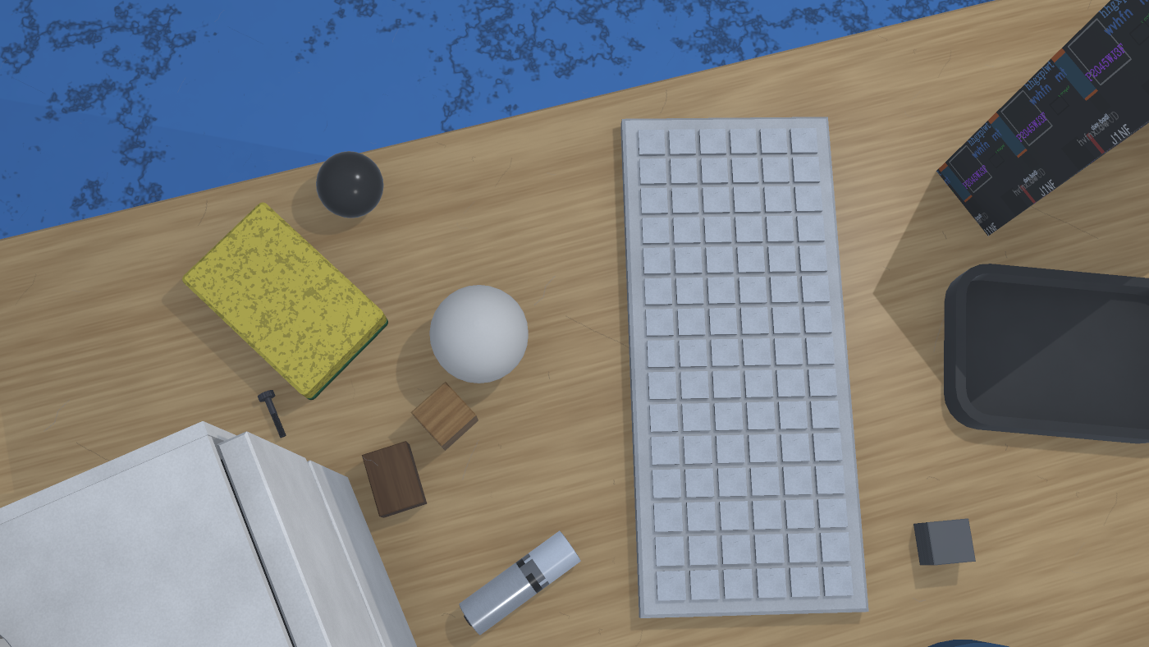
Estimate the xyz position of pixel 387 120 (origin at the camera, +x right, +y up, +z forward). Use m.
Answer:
(-0.269, 0.292, 1.541)

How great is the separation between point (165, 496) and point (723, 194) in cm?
38.5

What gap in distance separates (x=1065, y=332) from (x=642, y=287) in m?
0.263

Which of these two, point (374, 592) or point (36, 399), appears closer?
point (374, 592)

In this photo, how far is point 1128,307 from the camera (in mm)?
663

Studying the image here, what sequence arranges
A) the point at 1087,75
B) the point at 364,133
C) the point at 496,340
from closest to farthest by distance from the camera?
the point at 1087,75, the point at 496,340, the point at 364,133

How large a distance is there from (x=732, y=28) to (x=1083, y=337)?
103.9 cm

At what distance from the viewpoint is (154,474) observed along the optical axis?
1.279 feet

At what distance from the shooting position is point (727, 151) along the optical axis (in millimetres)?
664

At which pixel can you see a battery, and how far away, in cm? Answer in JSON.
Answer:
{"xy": [519, 583], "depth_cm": 59.6}

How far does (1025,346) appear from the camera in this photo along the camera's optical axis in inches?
25.78

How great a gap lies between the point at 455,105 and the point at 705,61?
1.222 feet

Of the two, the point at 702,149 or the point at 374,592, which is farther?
the point at 702,149

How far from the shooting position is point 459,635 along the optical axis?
609 mm

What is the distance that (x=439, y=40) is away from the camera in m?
1.571

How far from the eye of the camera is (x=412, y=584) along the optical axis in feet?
2.015

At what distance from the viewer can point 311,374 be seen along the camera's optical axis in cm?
61.4

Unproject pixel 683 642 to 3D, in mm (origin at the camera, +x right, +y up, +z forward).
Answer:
(62, -182, 613)
